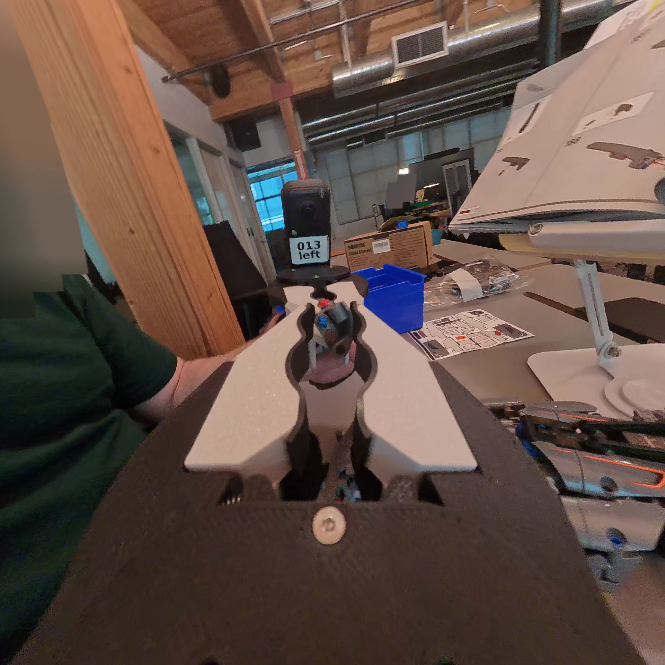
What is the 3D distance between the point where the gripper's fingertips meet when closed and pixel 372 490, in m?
0.170

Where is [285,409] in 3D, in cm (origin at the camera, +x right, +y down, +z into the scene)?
(-1.3, 2.1, 7.6)

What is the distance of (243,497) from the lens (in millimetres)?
61

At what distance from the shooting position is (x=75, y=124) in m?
0.538

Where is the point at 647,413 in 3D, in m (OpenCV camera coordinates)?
(0.241, 0.062, 0.213)

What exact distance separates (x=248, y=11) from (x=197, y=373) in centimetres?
411.0

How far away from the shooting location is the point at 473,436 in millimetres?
70

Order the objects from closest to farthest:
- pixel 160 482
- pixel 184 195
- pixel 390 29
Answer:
pixel 160 482, pixel 184 195, pixel 390 29

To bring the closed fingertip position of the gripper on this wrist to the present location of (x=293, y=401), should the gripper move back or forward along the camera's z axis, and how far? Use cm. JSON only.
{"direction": "back", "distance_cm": 7.4}

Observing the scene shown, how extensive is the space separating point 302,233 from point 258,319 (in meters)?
0.926

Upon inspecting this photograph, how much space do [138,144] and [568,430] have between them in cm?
81.0

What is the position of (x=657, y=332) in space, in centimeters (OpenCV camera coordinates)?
(42.9, 0.0, 36.8)

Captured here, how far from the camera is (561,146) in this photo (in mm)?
275

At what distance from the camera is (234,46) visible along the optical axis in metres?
3.764

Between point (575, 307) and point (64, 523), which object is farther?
point (575, 307)

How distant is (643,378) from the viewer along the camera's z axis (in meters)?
0.293

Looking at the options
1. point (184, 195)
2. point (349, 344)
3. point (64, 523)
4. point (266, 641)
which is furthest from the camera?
point (184, 195)

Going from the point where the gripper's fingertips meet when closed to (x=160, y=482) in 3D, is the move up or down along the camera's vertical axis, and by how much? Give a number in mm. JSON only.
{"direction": "down", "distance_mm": 47}

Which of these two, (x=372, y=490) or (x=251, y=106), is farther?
(x=251, y=106)

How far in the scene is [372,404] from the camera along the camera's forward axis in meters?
0.078

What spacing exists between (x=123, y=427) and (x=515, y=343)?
53.7cm

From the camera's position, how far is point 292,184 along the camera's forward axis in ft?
0.826

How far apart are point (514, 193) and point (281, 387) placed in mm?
356

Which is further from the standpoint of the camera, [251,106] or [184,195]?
[251,106]

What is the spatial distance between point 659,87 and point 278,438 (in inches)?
14.62

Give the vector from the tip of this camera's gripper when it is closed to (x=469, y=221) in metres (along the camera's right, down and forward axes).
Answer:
(0.180, -0.132, 0.217)

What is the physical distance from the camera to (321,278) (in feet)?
0.846
